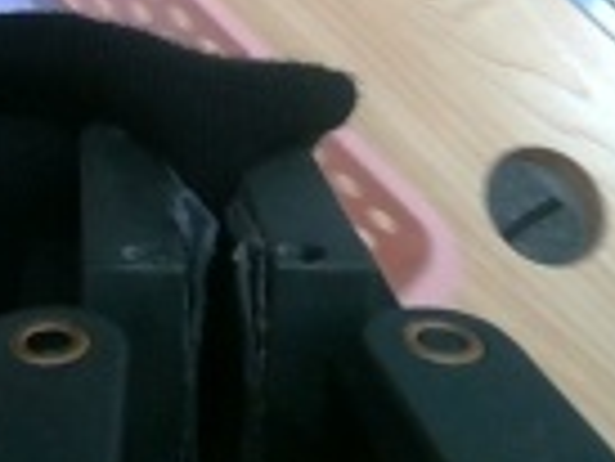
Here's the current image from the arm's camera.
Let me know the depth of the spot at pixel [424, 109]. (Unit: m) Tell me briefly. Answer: About 0.407m.
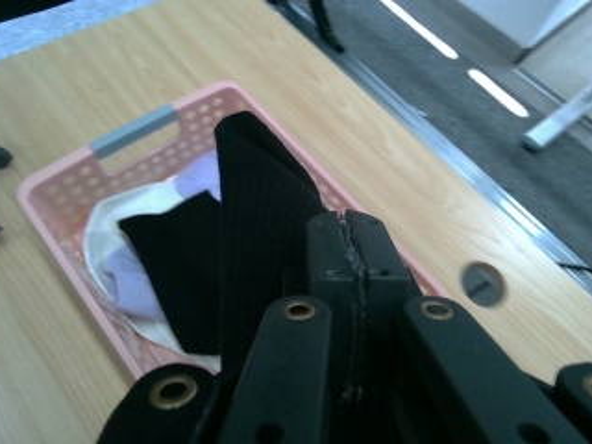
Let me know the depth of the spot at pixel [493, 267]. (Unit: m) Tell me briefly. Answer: About 0.415m.
